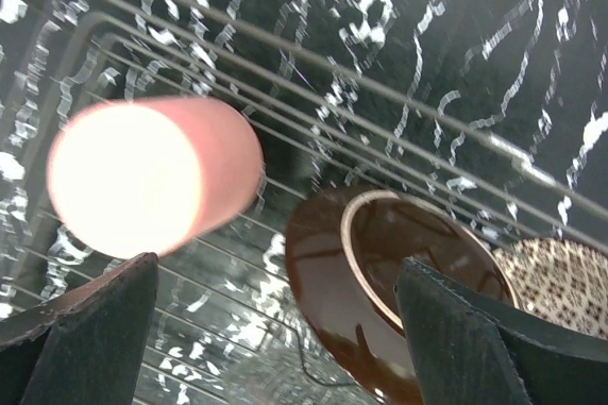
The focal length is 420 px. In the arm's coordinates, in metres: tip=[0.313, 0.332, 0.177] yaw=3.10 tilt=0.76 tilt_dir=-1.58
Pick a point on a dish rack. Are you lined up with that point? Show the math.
Dish rack: at (96, 44)
Spot straight below the gripper: (283, 216)
Error right in the picture ~ -0.133 m
Error up in the picture ~ 0.127 m
Picture right, in the arm's axes = (cos(yaw), sin(yaw)) = (cos(3.10), sin(3.10)) = (-0.999, 0.042)
Picture up, in the arm's axes = (-sin(yaw), cos(yaw)) = (-0.042, -0.999)
Move = error right * picture right + error up * picture up = -0.133 * (-0.999, 0.042) + 0.127 * (-0.042, -0.999) = (0.128, -0.132) m
Target = tip + move = (0.313, 0.332) + (0.128, -0.132) = (0.441, 0.200) m
Distance to move = sqrt(0.128**2 + (-0.132)**2) = 0.184 m
Lined up (within 0.02 m)? 0.184 >= 0.02, so no
